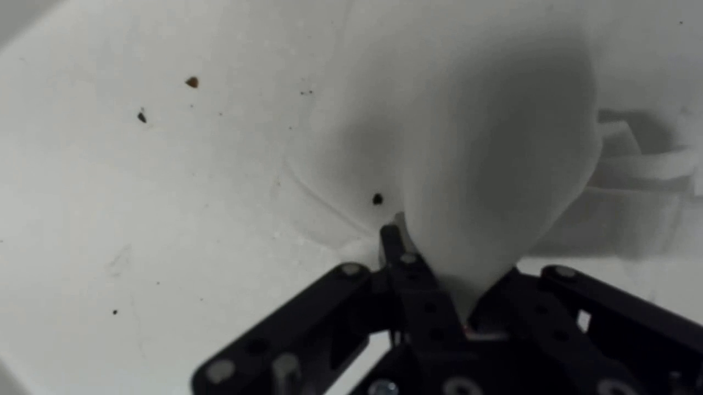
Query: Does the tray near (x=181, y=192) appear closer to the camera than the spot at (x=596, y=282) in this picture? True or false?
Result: False
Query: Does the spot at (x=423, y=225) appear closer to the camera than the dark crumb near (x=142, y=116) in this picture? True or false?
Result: True
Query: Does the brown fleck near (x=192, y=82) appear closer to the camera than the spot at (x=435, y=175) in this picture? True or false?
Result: False
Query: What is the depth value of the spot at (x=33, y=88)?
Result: 18.8 centimetres
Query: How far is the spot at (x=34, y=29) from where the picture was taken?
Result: 17.9 centimetres
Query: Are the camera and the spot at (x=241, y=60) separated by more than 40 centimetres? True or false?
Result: False
